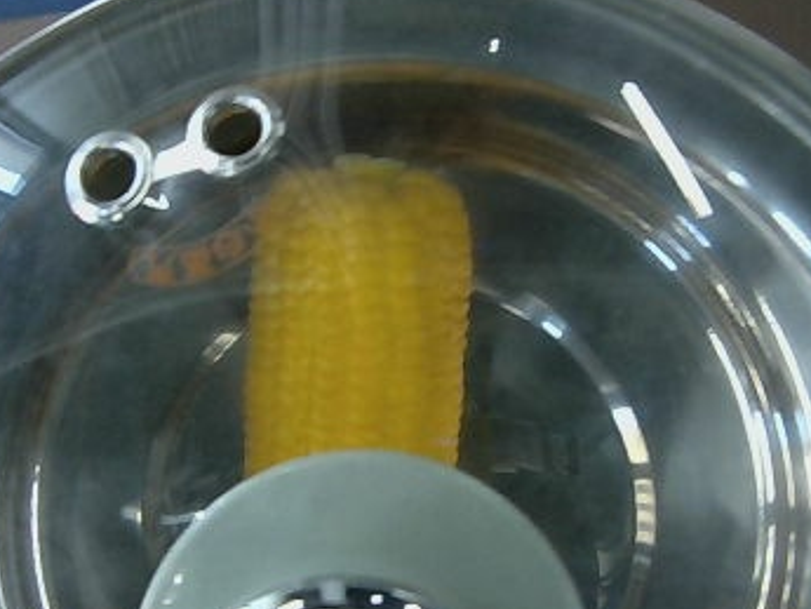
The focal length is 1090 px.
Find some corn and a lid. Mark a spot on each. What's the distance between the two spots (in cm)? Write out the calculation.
Corn: pixel (365, 241), depth ≈ 22.6 cm
Lid: pixel (412, 210), depth ≈ 22.7 cm
Offset across the image ≈ 1.2 cm
Depth offset = 22.7 − 22.6 = 0.1 cm
Straight-line distance = √(offset across the image² + depth offset²) = √(1.2² + 0.1²) = 1.2 cm
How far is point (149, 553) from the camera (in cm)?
26.8
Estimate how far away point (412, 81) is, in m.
0.210
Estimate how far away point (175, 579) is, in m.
0.155
